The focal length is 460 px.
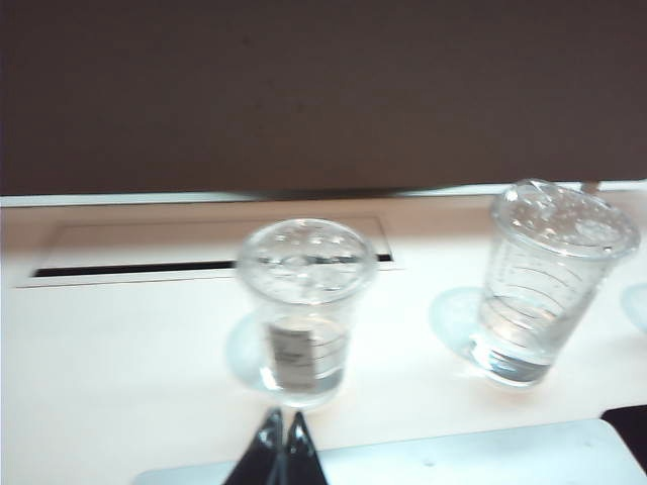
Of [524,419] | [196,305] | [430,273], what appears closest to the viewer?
[524,419]

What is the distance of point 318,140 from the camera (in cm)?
56.8

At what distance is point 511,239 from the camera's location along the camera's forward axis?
31.2 cm

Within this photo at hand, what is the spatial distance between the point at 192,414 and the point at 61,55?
386mm

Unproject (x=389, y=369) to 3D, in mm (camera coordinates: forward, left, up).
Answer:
(390, -49, -107)

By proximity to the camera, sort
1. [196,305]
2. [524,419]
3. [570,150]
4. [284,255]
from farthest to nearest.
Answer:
[570,150] → [196,305] → [524,419] → [284,255]

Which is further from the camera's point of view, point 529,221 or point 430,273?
point 430,273

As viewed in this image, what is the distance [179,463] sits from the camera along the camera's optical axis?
31.6 centimetres

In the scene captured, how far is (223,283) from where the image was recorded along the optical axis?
47.5 cm

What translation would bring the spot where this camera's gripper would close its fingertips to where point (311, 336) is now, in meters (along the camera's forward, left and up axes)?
(0.207, 0.004, -0.023)

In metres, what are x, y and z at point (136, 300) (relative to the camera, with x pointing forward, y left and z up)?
(0.449, 0.190, -0.055)

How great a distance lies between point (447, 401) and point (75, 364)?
0.306m

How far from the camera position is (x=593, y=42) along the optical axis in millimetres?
535

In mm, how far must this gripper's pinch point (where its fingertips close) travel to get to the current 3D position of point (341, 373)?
269

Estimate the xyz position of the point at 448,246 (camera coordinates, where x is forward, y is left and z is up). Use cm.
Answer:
(54.9, -13.9, -0.3)

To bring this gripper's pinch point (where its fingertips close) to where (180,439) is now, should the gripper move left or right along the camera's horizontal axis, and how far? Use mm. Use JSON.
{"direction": "left", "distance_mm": 99}

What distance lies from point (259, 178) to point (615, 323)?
1.404 ft

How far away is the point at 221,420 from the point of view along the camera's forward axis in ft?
1.129

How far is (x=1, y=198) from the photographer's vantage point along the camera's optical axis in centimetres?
56.4

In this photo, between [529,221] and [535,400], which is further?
[535,400]

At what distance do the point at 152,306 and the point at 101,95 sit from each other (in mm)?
242

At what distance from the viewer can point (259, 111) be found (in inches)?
21.10

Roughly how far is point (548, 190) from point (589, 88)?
1.020ft

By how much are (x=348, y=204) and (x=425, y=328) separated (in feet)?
0.790

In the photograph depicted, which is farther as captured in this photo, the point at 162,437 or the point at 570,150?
the point at 570,150

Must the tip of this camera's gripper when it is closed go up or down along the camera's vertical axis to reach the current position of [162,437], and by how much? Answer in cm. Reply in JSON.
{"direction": "down", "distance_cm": 10.1}

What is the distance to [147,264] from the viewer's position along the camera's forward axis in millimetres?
496
